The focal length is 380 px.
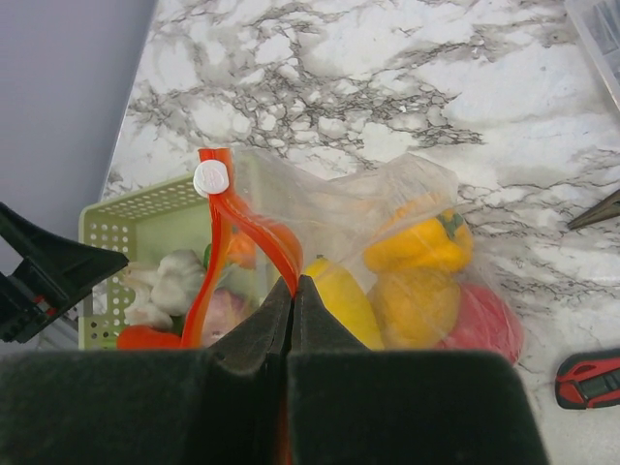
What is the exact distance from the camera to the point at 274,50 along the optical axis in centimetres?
48.9

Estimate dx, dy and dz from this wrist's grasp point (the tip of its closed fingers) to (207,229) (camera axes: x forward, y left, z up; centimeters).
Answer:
(35.6, 13.3, 2.7)

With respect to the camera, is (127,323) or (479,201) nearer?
(479,201)

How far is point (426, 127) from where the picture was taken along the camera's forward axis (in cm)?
38.7

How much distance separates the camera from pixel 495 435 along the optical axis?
0.096 ft

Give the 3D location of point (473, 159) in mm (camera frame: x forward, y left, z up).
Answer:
(363, -154, 72)

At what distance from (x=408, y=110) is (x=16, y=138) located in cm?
55.5

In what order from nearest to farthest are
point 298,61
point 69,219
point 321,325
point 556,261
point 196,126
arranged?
point 321,325 < point 556,261 < point 298,61 < point 196,126 < point 69,219

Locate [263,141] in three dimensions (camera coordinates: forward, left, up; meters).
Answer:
(0.482, 0.063, 0.117)

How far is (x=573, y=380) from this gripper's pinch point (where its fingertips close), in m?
0.27

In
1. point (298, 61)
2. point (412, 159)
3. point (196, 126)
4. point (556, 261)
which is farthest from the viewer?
point (196, 126)

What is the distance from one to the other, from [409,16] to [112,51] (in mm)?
493

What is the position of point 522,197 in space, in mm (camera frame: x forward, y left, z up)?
(340, -189, 34)

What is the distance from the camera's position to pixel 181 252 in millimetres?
455

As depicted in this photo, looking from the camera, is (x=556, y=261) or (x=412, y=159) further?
(x=412, y=159)

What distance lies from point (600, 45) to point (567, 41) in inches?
1.49

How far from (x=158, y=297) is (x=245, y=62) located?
1.071 feet

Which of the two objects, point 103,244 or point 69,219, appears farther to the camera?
point 69,219

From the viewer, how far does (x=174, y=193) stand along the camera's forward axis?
1.525 feet

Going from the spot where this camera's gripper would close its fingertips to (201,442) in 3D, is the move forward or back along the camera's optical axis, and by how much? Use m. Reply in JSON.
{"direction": "back", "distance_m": 0.114}

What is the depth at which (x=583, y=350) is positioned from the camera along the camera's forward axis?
12.09 inches

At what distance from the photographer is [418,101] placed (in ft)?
1.29

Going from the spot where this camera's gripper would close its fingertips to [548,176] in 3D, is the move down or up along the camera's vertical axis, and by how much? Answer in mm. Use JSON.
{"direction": "up", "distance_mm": 71}

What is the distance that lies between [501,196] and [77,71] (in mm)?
636

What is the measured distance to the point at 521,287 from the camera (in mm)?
333

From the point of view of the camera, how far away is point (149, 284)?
462 mm

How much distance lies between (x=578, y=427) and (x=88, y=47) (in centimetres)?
78.5
